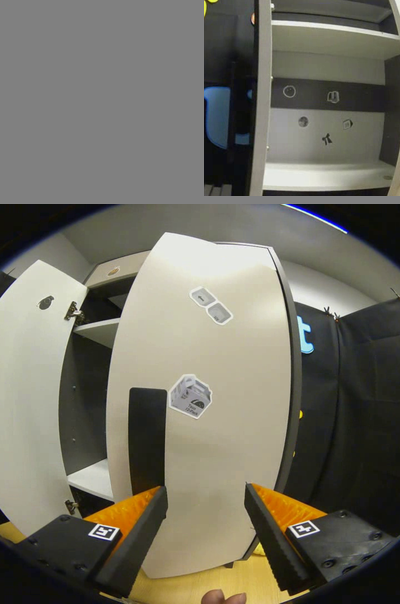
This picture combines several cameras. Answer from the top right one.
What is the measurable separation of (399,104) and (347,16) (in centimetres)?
42.0

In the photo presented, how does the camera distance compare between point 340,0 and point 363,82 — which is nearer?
point 340,0

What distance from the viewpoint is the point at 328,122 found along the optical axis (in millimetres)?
810

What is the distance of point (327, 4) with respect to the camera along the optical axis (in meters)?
0.703

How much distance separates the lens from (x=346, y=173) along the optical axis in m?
0.637

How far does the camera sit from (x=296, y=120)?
78.7cm

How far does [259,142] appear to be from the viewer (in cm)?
24.0

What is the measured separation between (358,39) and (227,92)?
24.00 inches

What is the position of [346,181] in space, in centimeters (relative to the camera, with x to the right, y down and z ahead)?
(14.2, 25.6, 56.4)

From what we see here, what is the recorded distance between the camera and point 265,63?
0.806 ft

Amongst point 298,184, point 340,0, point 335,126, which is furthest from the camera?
point 335,126

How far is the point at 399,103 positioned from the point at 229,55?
2.493 ft

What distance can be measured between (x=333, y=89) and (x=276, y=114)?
242mm

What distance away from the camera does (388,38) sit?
60.3 cm

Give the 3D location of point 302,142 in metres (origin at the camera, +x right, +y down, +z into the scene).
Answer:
(0.006, 0.187, 0.788)

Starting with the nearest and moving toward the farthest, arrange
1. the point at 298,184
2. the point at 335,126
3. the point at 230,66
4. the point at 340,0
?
the point at 298,184 < the point at 340,0 < the point at 335,126 < the point at 230,66

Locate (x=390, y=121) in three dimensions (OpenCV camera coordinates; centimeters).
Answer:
(35.9, 9.4, 79.1)

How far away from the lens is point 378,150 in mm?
843

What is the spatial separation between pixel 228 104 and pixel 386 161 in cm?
73.0

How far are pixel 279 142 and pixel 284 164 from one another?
103 mm

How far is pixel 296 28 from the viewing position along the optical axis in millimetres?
558

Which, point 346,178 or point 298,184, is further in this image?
point 346,178
